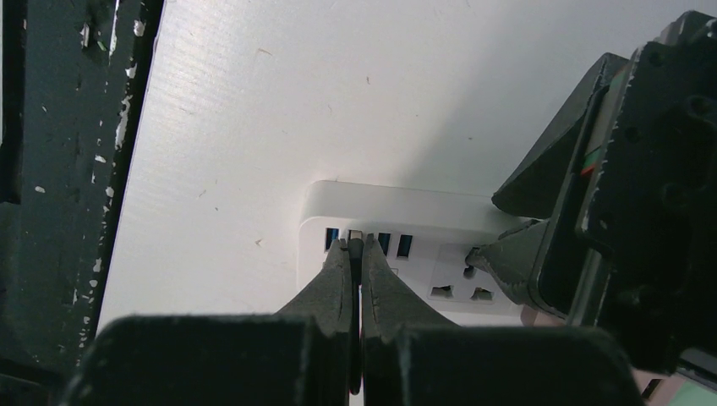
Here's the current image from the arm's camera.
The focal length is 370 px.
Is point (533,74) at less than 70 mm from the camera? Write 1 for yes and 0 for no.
0
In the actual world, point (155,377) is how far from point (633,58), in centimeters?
roughly 10 cm
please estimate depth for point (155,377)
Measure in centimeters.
roughly 3 cm
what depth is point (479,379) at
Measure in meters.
roughly 0.03 m
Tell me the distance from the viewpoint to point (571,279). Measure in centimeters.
roughly 8 cm
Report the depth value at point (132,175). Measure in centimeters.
roughly 17 cm
